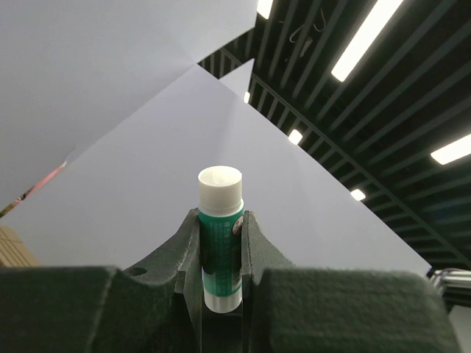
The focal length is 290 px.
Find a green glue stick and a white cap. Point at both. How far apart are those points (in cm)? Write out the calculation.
Green glue stick: at (221, 202), depth ≈ 11.3 cm
White cap: at (221, 180), depth ≈ 11.3 cm
Difference across the image ≈ 0.9 cm
Depth difference = 11.3 - 11.3 = 0.0 cm
Straight-line distance = √(difference across the image² + depth difference²) = √(0.9² + 0.0²) = 0.9 cm
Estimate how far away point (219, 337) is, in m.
0.21
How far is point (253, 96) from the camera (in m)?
3.19
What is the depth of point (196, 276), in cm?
8.5
